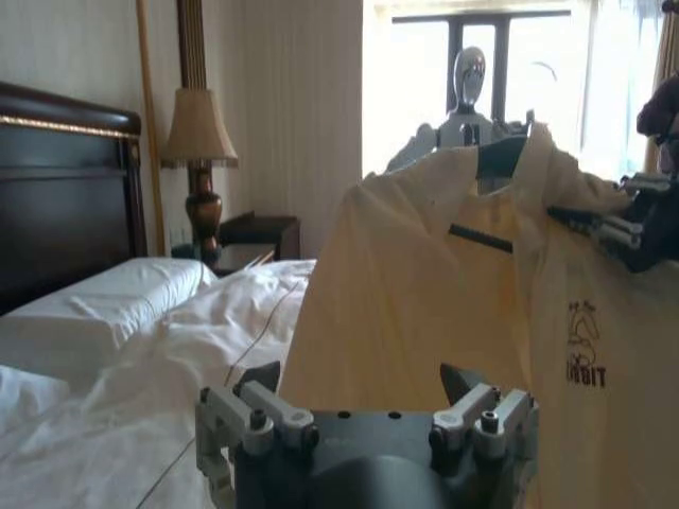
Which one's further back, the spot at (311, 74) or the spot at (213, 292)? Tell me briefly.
The spot at (311, 74), by depth.
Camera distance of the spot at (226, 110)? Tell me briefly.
Looks like 2.90 m.
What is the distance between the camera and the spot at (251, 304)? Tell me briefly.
Estimated at 1.05 m.
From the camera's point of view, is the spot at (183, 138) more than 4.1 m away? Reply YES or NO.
NO
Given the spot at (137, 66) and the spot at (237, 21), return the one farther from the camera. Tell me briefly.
The spot at (237, 21) is further.
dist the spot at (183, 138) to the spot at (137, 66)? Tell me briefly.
~0.34 m
